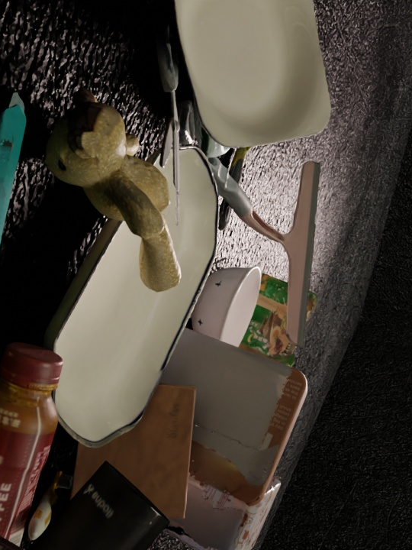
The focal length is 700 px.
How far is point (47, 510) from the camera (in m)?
0.538
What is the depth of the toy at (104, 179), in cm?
47.9
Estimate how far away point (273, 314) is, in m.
0.970
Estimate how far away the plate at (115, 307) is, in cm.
58.5
